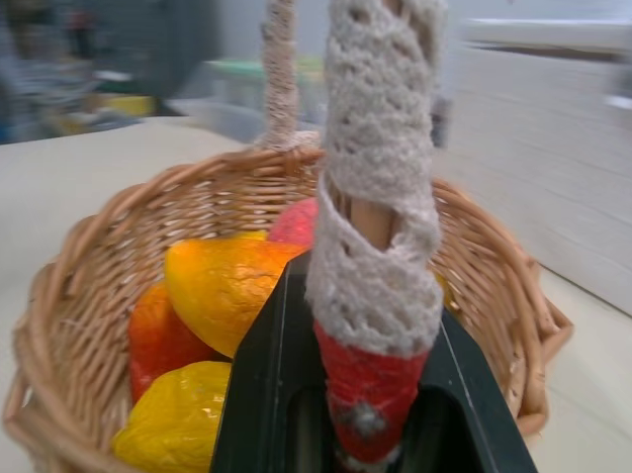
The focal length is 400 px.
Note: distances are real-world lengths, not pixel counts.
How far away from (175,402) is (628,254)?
307mm

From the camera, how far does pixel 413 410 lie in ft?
0.20

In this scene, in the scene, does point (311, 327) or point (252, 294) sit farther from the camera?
point (252, 294)

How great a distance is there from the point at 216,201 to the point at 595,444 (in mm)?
246

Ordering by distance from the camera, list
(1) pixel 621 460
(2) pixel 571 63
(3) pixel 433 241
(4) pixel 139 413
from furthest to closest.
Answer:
(2) pixel 571 63 > (1) pixel 621 460 > (4) pixel 139 413 > (3) pixel 433 241

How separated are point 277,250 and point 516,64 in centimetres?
27.0

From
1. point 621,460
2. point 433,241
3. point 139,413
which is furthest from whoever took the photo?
point 621,460

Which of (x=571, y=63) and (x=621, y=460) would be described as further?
(x=571, y=63)

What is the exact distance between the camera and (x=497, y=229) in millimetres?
185

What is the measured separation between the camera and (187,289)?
0.529 feet

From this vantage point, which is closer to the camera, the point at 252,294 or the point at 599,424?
the point at 252,294

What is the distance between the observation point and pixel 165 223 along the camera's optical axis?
0.714ft

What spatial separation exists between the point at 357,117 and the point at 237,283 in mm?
115

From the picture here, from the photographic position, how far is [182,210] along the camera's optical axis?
0.23 m

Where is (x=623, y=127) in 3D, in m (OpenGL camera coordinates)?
(0.202, 0.071, -0.260)

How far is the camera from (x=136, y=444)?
0.12 m

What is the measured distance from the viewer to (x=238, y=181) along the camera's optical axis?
25.0cm

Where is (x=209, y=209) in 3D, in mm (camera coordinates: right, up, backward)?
(-65, 16, -242)

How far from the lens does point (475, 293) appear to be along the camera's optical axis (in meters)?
0.20

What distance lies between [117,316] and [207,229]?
2.94 inches

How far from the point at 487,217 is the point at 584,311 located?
0.599 feet

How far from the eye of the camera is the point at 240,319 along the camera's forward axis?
14.5cm

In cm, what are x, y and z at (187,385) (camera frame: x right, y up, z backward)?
(-4.4, -5.2, -13.7)
